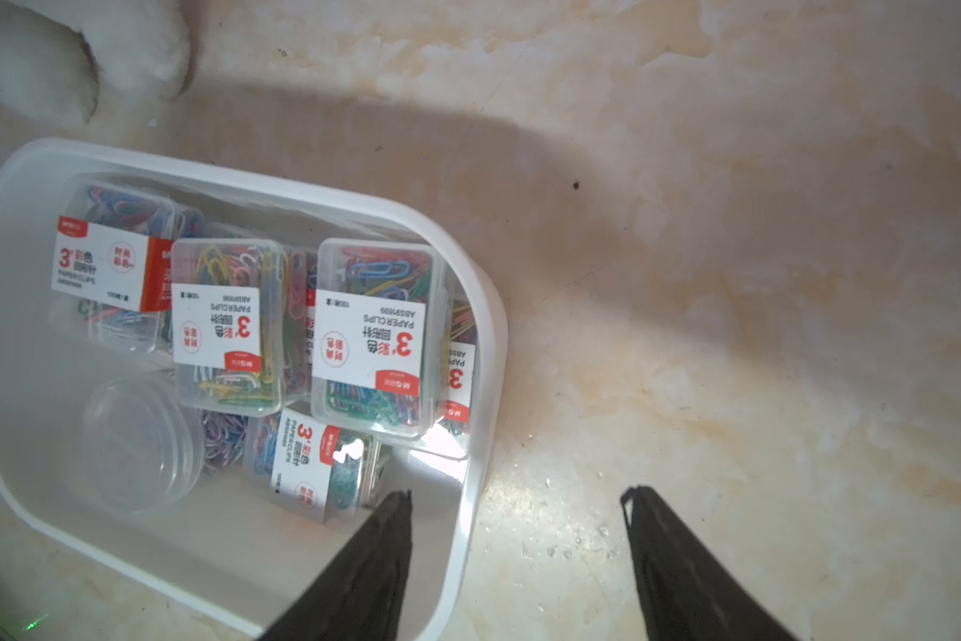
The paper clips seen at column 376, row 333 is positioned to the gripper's left.
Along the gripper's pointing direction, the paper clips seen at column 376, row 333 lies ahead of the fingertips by 6 cm.
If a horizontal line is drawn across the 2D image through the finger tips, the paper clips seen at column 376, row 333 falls above it.
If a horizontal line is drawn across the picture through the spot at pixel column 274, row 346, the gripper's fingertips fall below it.
